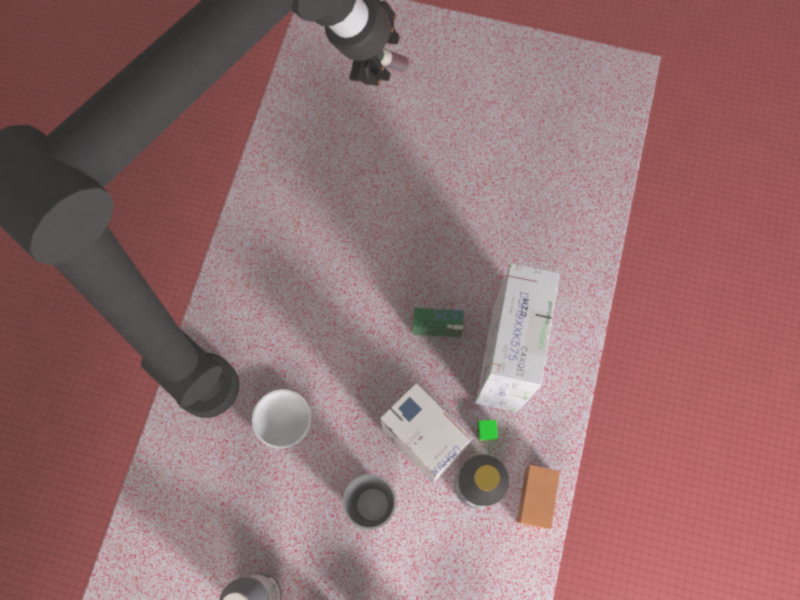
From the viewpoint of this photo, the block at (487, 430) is 109.2 centimeters away.
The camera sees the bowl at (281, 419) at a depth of 112.0 centimeters.
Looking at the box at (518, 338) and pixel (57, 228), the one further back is the box at (518, 338).
